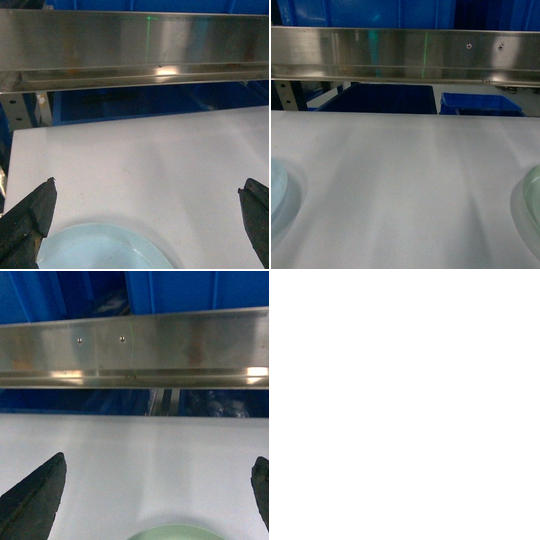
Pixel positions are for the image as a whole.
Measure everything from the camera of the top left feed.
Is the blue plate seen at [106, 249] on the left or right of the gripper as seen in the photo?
Left
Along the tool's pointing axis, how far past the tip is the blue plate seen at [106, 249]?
Roughly 7.7 cm
